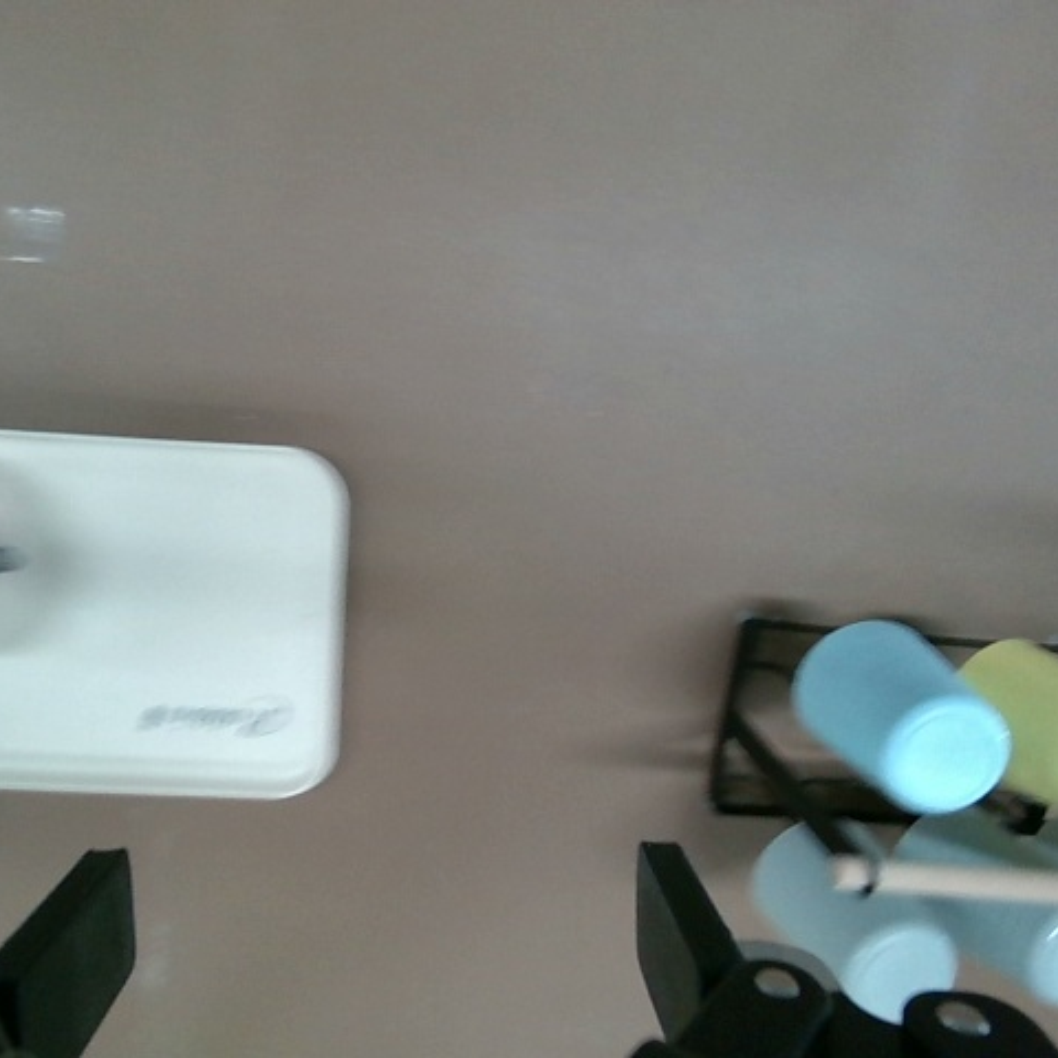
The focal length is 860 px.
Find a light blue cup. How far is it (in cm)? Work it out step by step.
Pixel: (880, 695)
Opposite edges: (818, 641), (987, 792)
Span in pixels = sqrt((987 - 818)**2 + (792 - 641)**2) = 227 px
Physical span ~ 10.6 cm
Depth = focal length * physical span / span in pixels = 860 * 10.6 / 227 = 40.2 cm
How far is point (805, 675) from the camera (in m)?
0.466
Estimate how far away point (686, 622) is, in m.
0.531
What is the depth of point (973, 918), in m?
0.441
